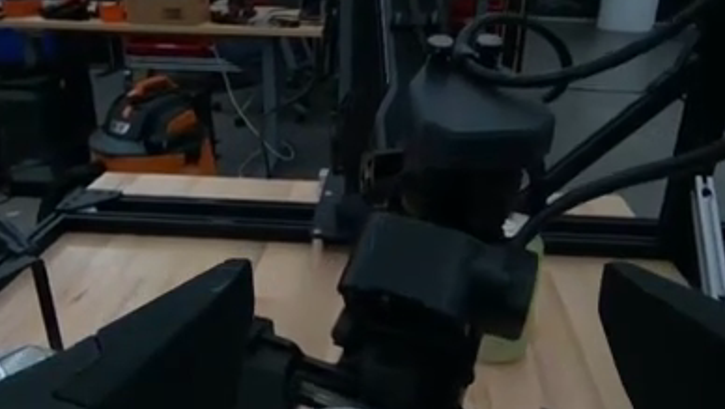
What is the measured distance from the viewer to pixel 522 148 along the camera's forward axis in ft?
0.839

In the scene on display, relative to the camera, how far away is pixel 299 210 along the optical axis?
79.0 cm

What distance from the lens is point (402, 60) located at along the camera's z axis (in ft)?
1.243

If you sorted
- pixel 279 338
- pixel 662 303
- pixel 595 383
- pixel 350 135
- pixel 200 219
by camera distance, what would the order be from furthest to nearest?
1. pixel 200 219
2. pixel 350 135
3. pixel 595 383
4. pixel 279 338
5. pixel 662 303

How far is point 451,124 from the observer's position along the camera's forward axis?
0.255 metres

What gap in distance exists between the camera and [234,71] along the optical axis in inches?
138.16

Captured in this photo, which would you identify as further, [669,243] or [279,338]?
[669,243]

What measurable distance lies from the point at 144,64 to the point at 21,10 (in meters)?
0.762

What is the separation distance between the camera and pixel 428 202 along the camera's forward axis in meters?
0.274

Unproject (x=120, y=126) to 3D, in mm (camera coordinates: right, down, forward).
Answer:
(-949, -310, 2387)

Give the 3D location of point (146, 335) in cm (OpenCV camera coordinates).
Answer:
(-2.7, 1.6, 7.6)

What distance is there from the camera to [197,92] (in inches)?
101.13

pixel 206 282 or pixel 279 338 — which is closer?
pixel 206 282

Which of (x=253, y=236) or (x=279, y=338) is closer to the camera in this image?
(x=279, y=338)

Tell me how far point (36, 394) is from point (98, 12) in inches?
129.52

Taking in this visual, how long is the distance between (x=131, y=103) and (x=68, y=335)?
2031mm

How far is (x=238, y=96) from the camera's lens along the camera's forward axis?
360.3cm

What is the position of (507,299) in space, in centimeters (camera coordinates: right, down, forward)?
(5.3, 3.5, 22.1)

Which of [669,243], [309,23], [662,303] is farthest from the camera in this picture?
[309,23]

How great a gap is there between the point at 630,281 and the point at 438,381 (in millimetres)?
169

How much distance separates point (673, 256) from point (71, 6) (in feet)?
10.047

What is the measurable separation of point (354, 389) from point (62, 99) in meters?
3.185

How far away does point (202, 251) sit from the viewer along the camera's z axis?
0.717 m
